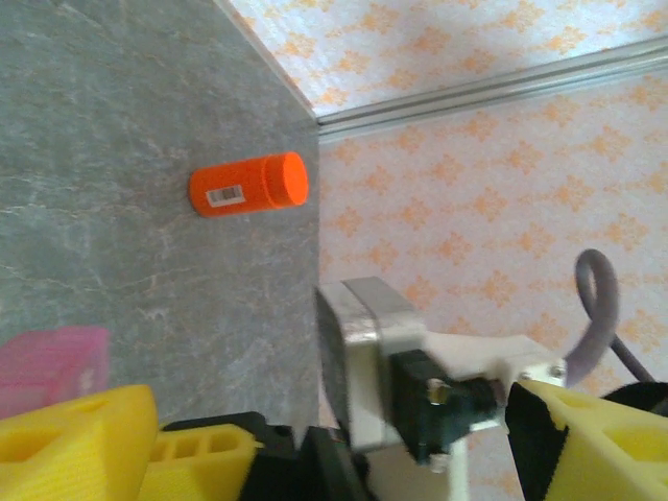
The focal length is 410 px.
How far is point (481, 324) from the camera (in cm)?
64.8
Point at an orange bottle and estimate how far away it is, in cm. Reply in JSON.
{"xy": [248, 184], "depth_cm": 38.2}
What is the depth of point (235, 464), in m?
0.136
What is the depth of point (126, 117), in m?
0.346
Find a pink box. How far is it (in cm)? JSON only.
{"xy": [52, 367], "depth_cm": 9.2}
